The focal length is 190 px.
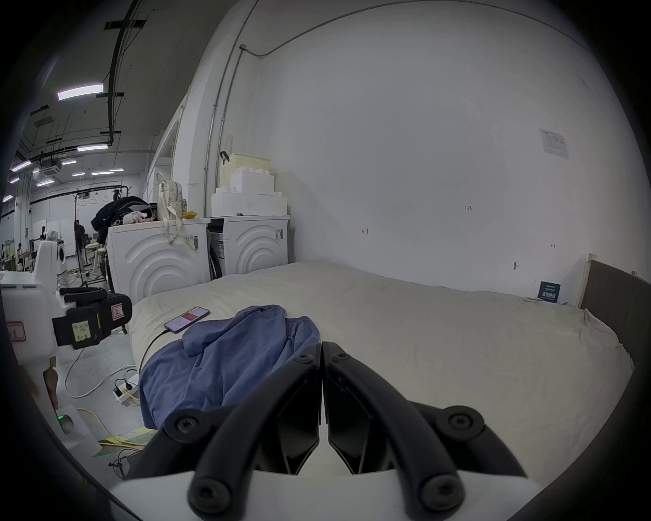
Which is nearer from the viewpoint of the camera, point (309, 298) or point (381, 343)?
point (381, 343)

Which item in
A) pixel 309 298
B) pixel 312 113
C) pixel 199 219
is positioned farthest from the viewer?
pixel 312 113

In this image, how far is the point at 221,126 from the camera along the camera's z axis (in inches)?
60.55

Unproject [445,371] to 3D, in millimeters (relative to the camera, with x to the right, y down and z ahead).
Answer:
(283, 262, 351)

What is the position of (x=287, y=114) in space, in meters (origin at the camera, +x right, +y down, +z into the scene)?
(-0.363, -1.387, 1.466)

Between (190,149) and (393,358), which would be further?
(190,149)

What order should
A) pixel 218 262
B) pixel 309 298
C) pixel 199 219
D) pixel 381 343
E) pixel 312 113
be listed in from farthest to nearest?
pixel 312 113, pixel 218 262, pixel 199 219, pixel 309 298, pixel 381 343

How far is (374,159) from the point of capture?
113.3 cm

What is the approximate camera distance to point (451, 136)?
827mm

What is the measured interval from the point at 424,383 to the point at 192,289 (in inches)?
36.65

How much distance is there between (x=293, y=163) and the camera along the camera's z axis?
4.952ft

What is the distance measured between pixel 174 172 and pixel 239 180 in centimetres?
150.2

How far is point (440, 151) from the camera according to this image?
34.98 inches

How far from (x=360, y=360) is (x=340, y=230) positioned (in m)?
1.054

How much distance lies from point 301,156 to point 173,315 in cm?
145.5

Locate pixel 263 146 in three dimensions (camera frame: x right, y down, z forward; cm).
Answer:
(-63.8, -117.7, 169.6)

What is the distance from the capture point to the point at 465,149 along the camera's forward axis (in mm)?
801

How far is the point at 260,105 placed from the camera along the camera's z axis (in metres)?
1.648

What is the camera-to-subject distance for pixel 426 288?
93.2 centimetres

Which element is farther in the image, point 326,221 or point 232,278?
point 326,221

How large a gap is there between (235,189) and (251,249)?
0.417 metres

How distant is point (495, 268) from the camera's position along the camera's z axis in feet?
2.689

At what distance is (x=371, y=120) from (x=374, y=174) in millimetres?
410
